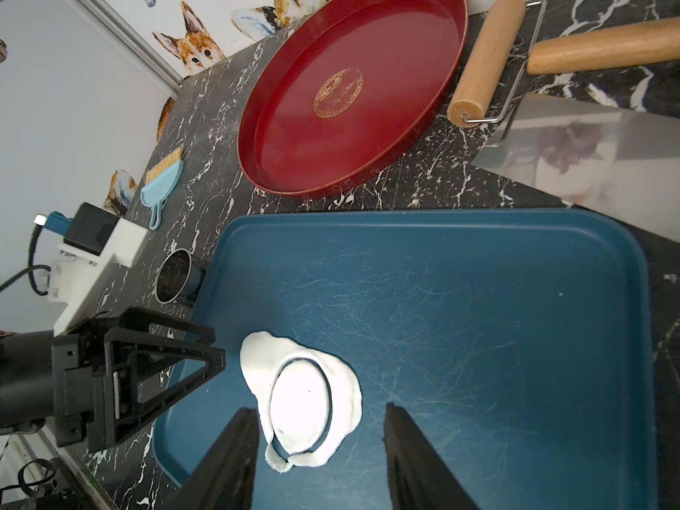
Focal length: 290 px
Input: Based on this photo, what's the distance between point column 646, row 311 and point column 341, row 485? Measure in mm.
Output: 208mm.
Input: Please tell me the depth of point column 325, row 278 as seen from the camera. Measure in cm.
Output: 27.3cm.
